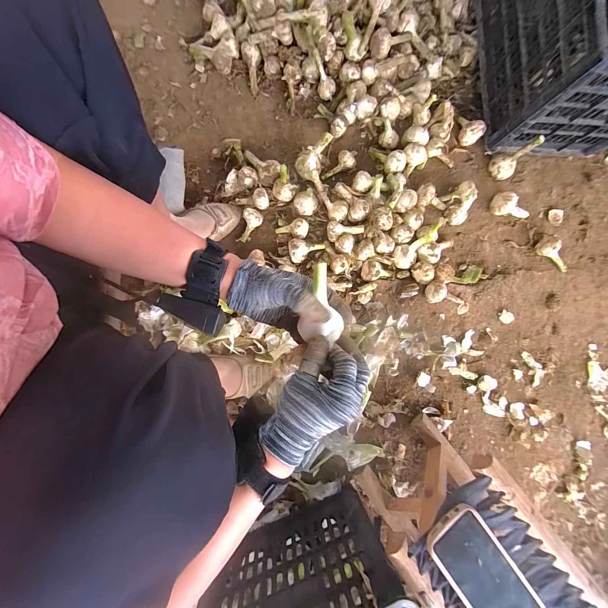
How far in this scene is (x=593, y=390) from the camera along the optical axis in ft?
1.898

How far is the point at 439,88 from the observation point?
675 millimetres

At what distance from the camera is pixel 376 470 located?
52.6cm

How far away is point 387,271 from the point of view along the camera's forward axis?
57.0 cm

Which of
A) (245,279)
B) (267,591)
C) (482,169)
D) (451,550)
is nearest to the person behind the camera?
(245,279)

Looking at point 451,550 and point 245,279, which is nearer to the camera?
point 245,279

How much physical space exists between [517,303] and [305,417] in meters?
0.600

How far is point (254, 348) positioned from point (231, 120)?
56.2 centimetres

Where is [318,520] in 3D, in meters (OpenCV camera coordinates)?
(0.026, 0.389, 0.465)

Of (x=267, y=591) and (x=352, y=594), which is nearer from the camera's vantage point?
(x=352, y=594)

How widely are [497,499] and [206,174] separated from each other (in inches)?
31.52

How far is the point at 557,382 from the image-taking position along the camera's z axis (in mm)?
578

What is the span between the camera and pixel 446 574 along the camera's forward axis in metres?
0.319

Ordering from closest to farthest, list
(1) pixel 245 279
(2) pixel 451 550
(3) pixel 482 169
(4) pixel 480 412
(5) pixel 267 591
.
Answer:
(1) pixel 245 279 < (2) pixel 451 550 < (5) pixel 267 591 < (4) pixel 480 412 < (3) pixel 482 169

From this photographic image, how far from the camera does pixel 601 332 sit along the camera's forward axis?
58.8cm

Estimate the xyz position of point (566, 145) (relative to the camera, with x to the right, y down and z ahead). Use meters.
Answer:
(0.625, -0.377, 0.616)

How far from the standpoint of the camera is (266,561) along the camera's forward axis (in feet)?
1.420

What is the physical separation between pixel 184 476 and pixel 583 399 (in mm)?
817

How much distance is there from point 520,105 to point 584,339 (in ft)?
1.751

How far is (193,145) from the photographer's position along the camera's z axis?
2.083 feet

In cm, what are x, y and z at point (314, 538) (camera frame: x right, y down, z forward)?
(1.8, 39.4, 43.4)

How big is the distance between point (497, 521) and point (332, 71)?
934mm
